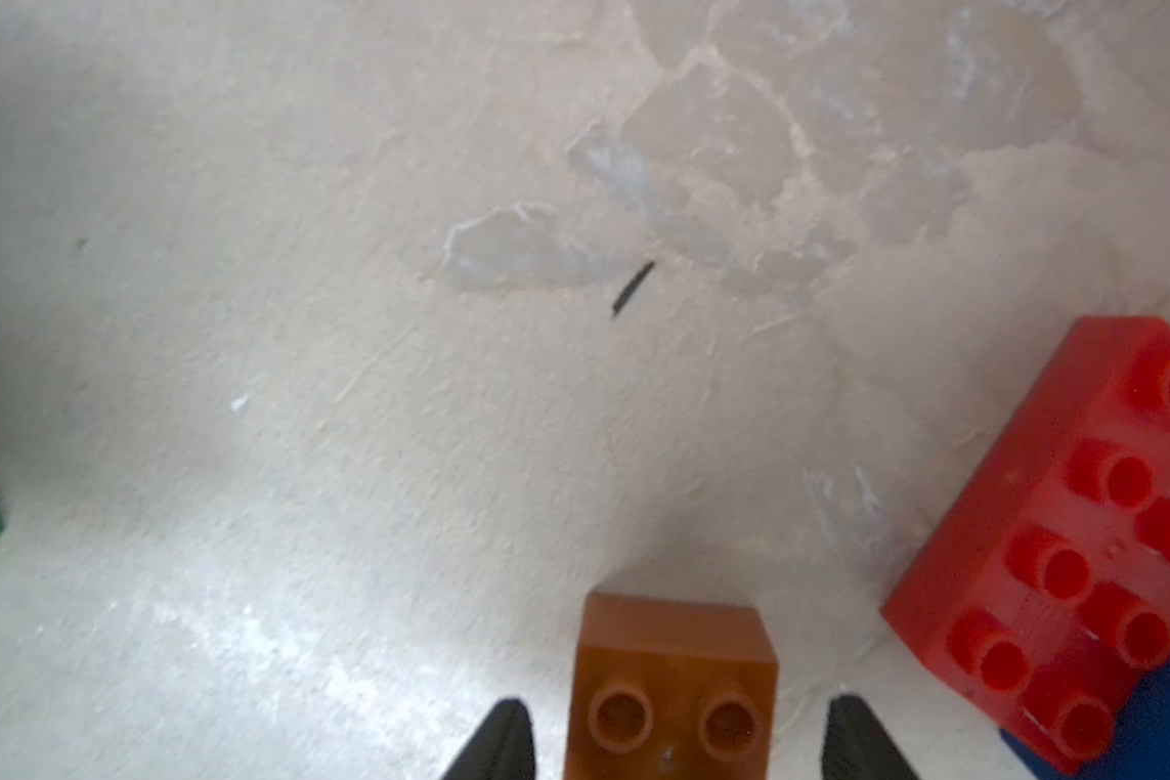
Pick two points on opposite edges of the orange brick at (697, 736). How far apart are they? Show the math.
Actual size ~ 3.0 cm
Edge pixels: (568, 723), (770, 744)
Apparent size = sqrt((770 - 568)**2 + (744 - 723)**2) = 203 px
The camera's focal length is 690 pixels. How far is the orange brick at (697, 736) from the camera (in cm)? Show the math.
Distance = focal length * actual size / apparent size = 690 * 3.0 / 203 = 10.2 cm
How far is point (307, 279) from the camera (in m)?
0.12
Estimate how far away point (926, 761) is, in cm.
13.1
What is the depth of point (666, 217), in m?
0.12
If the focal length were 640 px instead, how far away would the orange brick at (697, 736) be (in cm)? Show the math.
Distance = focal length * actual size / apparent size = 640 * 3.0 / 203 = 9.5 cm
